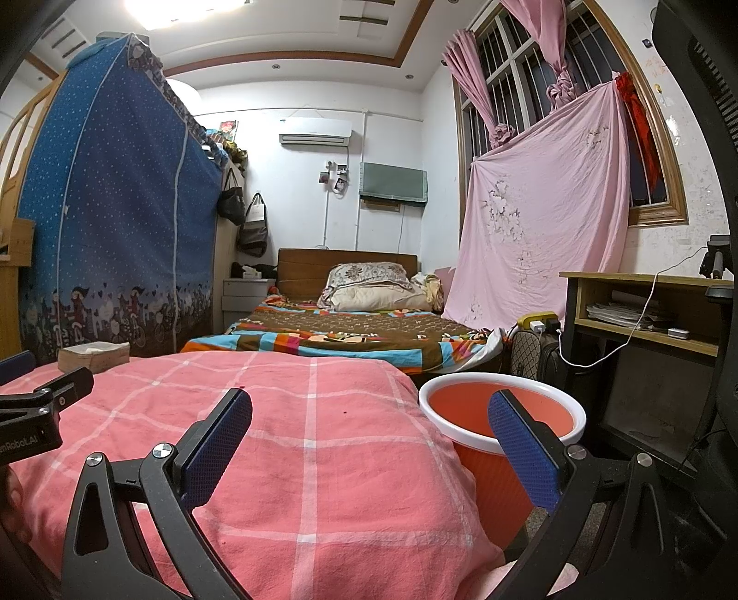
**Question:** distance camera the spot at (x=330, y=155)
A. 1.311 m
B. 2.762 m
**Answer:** B

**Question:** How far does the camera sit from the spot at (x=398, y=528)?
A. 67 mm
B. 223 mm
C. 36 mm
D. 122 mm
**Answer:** D

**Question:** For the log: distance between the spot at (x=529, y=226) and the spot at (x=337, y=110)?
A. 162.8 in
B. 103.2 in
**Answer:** B

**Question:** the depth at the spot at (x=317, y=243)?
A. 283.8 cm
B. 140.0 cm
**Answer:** A

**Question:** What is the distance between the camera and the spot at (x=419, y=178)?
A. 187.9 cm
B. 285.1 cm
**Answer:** B

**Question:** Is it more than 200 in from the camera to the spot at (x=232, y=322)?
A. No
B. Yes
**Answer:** A

